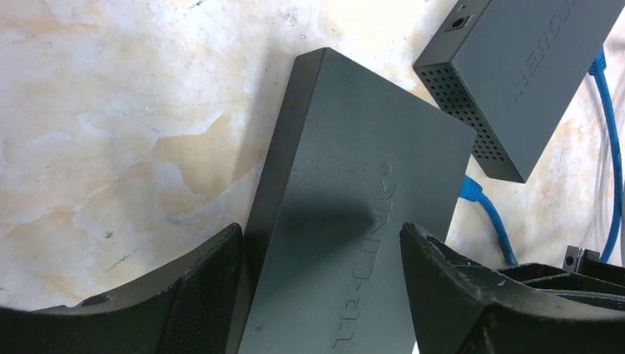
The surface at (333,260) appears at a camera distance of fifteen centimetres.
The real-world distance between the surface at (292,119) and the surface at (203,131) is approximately four centimetres.
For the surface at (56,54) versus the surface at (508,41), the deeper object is the surface at (508,41).
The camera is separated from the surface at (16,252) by twelve centimetres.
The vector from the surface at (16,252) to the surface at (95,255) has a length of two centimetres.
